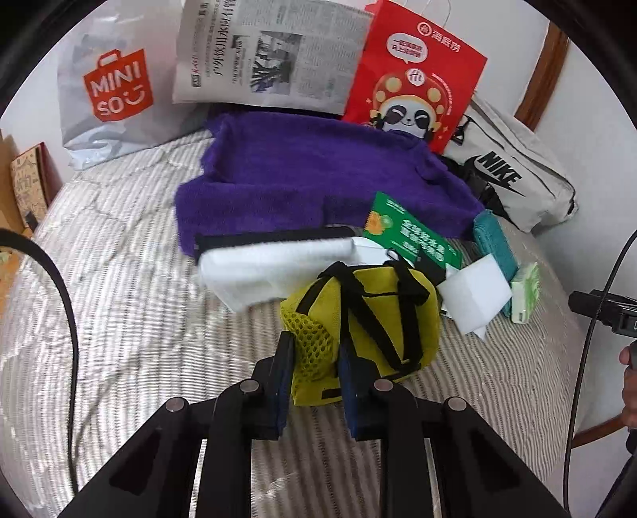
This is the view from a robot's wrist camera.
closer to camera (point <151, 110> vs the white foam block located at <255, 270>): the white foam block located at <255, 270>
foreground pick, point <368, 369> vs point <256, 95>: point <368, 369>
the small yellow pouch located at <378, 314> z-depth: 5.0 inches
point <424, 314> vs point <253, 76> farther: point <253, 76>
point <409, 282>–the white foam block located at <255, 270> distance: 3.5 inches
